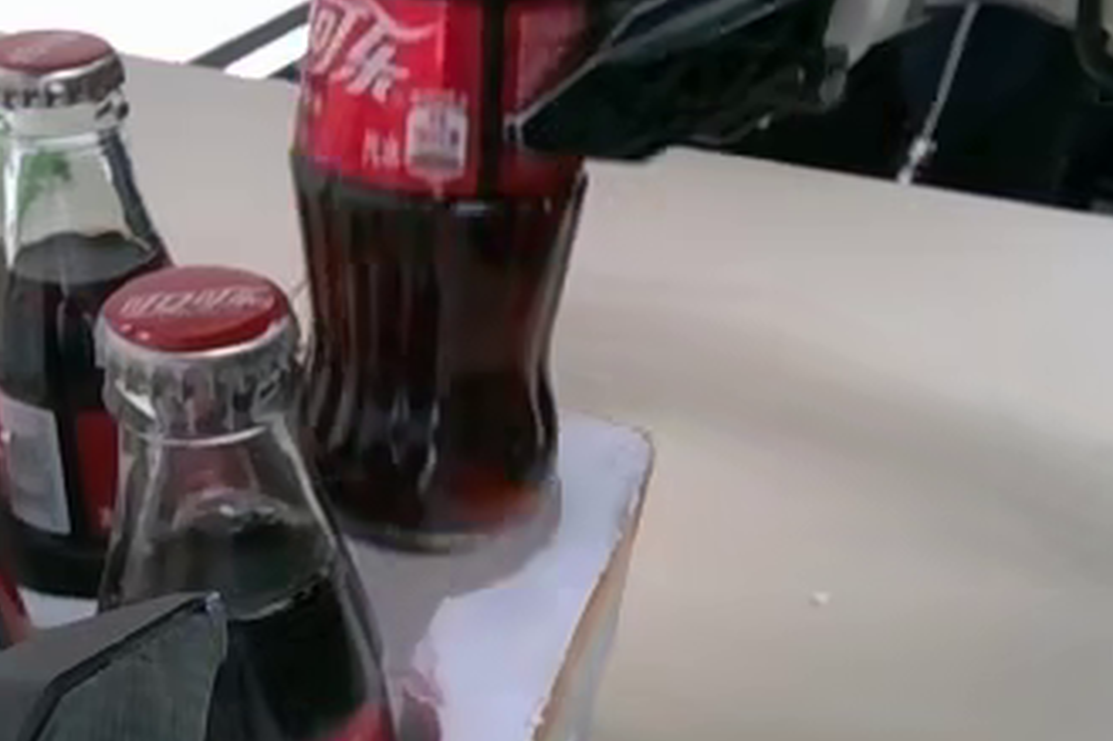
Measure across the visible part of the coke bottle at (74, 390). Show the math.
Physical size ≈ 12.2 cm
Opposite edges: (71, 31), (77, 593)
Size in pixels = √((77 − 71)² + (593 − 31)²) = 562 px
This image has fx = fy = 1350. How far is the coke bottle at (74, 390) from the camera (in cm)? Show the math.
Depth = focal length × physical size ÷ size in pixels = 1350 × 12.2 ÷ 562 = 29.3 cm
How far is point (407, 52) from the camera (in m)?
0.235
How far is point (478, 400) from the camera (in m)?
0.276
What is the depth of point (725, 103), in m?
0.271
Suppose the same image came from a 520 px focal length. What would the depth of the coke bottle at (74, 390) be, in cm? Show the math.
Depth = focal length × physical size ÷ size in pixels = 520 × 12.2 ÷ 562 = 11.3 cm
